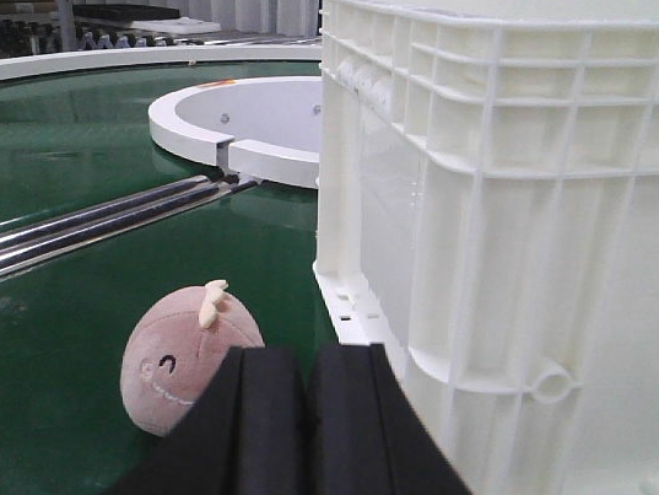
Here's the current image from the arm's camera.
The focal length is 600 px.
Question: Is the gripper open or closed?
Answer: The gripper looks closed, with its dark fingers nearly together.

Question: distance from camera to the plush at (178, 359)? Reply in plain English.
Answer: It's 30.3 centimeters away.

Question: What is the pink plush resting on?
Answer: The pink plush is resting on a dark green surface.

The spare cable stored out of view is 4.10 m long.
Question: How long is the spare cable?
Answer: The spare cable is 4.10 m long.

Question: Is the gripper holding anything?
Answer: No, nothing can be seen held between the gripper's fingers.

